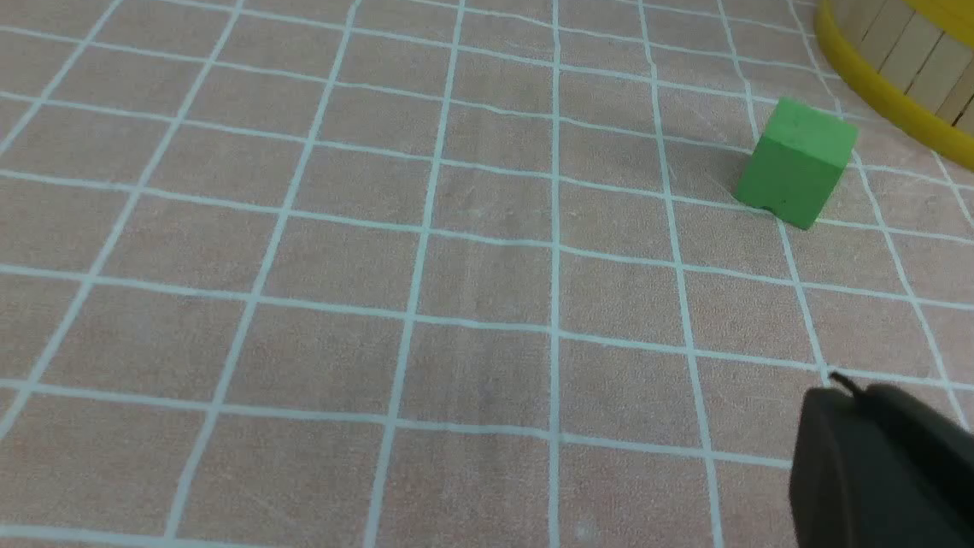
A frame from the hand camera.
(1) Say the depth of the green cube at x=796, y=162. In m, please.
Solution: The estimated depth of the green cube at x=796, y=162 from the camera is 0.306 meters.
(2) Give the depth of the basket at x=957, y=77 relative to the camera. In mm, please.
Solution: From where the picture was taken, the basket at x=957, y=77 is about 365 millimeters away.
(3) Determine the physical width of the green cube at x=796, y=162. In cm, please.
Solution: Side to side, the width of the green cube at x=796, y=162 is about 3.5 centimeters.
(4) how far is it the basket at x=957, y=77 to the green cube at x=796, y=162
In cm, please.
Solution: The 3D distance between the basket at x=957, y=77 and the green cube at x=796, y=162 comes to 12.1 centimeters.
